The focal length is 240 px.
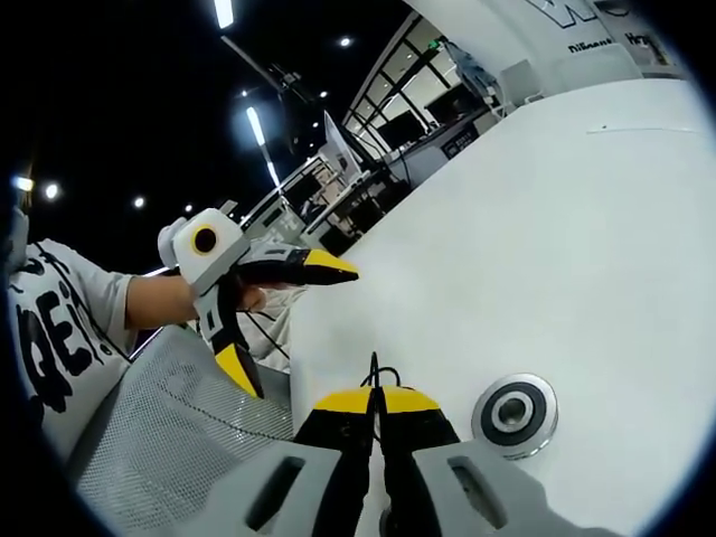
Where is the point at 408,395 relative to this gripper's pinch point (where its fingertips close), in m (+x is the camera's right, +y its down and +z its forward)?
(0.012, -0.011, -0.035)

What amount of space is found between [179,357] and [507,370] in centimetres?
33.4

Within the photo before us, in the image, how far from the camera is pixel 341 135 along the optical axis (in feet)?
2.117

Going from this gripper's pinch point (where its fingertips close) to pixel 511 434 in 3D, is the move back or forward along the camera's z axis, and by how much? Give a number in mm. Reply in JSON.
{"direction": "back", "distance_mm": 54}

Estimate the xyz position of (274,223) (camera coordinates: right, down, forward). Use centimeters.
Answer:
(-198.5, -107.2, 458.6)

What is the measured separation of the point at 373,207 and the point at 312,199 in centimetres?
91.7

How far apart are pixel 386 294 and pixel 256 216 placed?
5.197m

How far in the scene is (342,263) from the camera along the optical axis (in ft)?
0.660

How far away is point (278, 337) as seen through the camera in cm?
77.1

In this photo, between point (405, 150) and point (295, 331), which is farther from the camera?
point (405, 150)

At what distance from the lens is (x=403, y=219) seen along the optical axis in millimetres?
498

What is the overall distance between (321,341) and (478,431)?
256 mm

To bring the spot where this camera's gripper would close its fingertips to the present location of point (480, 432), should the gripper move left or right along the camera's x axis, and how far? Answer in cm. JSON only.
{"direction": "right", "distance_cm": 4.8}

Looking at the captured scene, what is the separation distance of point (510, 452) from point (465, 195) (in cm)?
37.9

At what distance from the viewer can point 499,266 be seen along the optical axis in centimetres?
18.7

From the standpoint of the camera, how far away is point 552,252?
0.150m

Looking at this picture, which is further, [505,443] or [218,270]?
[218,270]

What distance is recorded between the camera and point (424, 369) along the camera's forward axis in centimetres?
16.2

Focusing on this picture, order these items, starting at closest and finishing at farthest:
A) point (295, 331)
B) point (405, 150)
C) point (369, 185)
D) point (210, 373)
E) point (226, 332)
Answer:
1. point (226, 332)
2. point (210, 373)
3. point (295, 331)
4. point (369, 185)
5. point (405, 150)

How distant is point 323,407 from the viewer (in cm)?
8.0

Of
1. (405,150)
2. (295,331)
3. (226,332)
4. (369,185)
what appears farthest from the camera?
(405,150)

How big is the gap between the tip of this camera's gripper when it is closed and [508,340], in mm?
87

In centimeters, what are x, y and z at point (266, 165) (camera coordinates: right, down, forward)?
(-196.7, -209.2, 387.2)

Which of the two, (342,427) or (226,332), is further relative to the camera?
(226,332)

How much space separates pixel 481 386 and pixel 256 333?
2.651 feet

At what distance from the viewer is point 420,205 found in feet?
1.614

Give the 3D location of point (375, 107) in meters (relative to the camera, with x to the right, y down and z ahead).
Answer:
(0.103, -3.143, 3.669)
